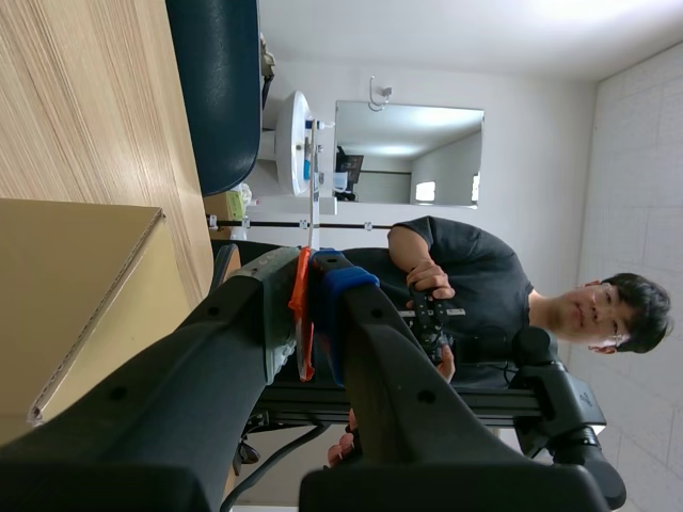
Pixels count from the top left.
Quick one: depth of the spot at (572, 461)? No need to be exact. 0.8m
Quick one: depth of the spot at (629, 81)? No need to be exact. 2.2m
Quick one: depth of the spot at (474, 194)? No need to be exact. 2.6m
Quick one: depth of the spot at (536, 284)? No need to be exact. 2.6m
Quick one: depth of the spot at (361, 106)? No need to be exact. 2.5m
